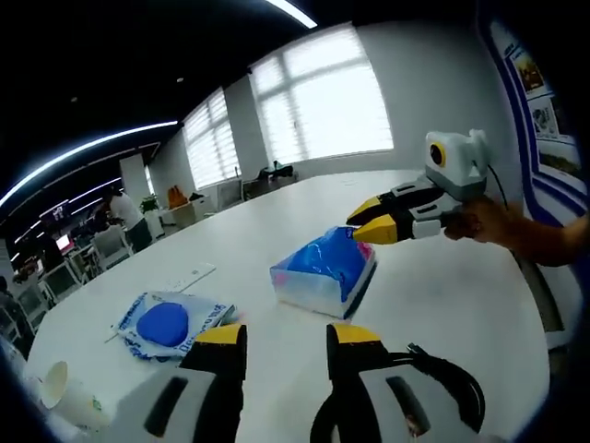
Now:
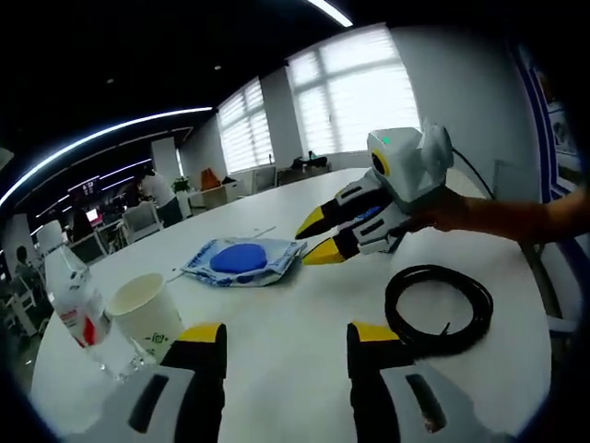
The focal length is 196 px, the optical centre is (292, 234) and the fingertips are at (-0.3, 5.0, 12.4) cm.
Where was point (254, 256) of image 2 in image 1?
[177, 321]
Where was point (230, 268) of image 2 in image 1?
[154, 336]
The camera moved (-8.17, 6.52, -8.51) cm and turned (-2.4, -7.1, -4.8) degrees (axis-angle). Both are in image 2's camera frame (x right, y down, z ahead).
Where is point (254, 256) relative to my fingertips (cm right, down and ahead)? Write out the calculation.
Same point in image 1: (177, 321)
Lens distortion: too large to triangulate
Depth ≈ 32.5 cm
Right of the camera ≈ -6.3 cm
Down from the camera ≈ 3.8 cm
Offset = (right, down, depth) - fingertips = (-6.3, 3.8, 32.5) - (-0.3, 5.0, 12.4) = (-6.0, -1.2, 20.1) cm
Between the fingers? no
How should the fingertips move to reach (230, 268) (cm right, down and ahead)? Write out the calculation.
Same point in image 1: (154, 336)
Lens distortion: too large to triangulate
Depth ≈ 30.8 cm
Right of the camera ≈ -10.1 cm
Down from the camera ≈ 5.6 cm
Offset = (right, down, depth) - fingertips = (-10.1, 5.6, 30.8) - (-0.3, 5.0, 12.4) = (-9.8, 0.6, 18.4) cm
Between the fingers? no
